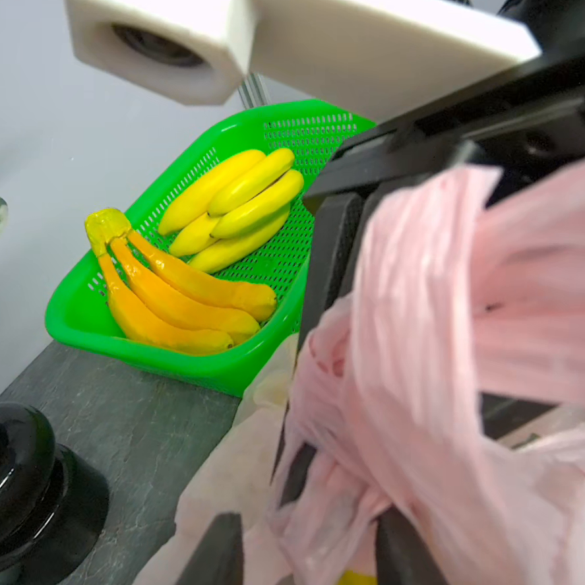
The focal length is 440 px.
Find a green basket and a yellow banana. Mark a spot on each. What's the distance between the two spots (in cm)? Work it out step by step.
Green basket: at (305, 127), depth ~ 56.3 cm
Yellow banana: at (244, 217), depth ~ 48.7 cm
Offset in the image plane ~ 13.6 cm
Depth offset = 56.3 - 48.7 = 7.6 cm
Distance = sqrt(offset in the image plane**2 + depth offset**2) = sqrt(13.6**2 + 7.6**2) = 15.6 cm
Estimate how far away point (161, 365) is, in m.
0.316
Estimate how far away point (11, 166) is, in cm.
52.3
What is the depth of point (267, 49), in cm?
9.5
